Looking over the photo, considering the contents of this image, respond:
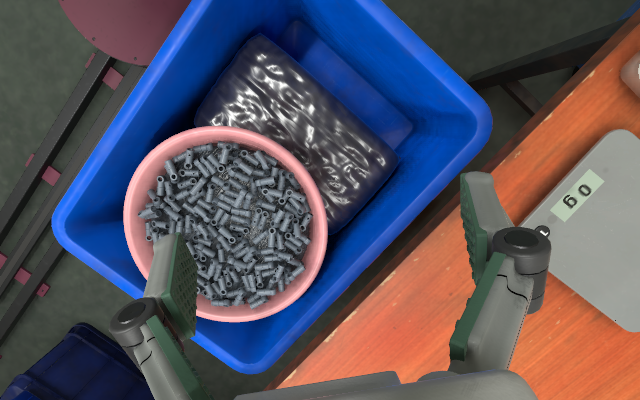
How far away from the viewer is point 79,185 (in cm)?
49.1

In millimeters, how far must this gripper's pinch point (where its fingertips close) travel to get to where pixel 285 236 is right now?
370

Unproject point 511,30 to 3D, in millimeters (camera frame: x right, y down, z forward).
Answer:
(621, -550, 1006)

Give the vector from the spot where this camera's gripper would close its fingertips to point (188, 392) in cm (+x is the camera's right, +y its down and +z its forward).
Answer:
(-3.3, 3.7, -8.0)

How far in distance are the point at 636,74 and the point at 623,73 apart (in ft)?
0.052

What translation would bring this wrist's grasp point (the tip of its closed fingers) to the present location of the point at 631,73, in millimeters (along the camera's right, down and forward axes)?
(325, -144, 166)

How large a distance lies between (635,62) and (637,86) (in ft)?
0.084

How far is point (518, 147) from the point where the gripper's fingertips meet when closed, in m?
0.317

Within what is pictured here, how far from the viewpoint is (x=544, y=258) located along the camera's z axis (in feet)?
0.304

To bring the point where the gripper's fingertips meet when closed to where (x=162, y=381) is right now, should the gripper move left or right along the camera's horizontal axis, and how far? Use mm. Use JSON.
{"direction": "left", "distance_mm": 46}

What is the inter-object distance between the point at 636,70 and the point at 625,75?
0.046 ft

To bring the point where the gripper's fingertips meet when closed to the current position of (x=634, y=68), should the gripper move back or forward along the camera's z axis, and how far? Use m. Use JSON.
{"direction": "forward", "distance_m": 0.162}

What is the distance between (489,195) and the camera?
125 mm

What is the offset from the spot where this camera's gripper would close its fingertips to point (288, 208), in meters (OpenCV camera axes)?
(-0.052, 0.002, 0.351)

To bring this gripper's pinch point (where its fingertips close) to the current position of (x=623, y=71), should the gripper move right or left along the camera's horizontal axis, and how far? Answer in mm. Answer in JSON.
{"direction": "right", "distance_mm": 326}

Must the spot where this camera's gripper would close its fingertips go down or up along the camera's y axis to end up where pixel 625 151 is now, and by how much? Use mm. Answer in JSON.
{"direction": "up", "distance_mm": 65}

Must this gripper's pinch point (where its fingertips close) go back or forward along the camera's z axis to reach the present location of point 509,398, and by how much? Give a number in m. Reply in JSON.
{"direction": "back", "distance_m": 0.109}

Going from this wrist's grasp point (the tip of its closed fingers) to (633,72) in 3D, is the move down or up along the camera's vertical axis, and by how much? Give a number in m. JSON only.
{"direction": "up", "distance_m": 0.144}

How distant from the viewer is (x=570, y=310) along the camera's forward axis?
0.407 meters

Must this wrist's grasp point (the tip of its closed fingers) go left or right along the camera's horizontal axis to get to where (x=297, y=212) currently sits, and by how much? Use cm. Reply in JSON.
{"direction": "left", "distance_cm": 3.7}
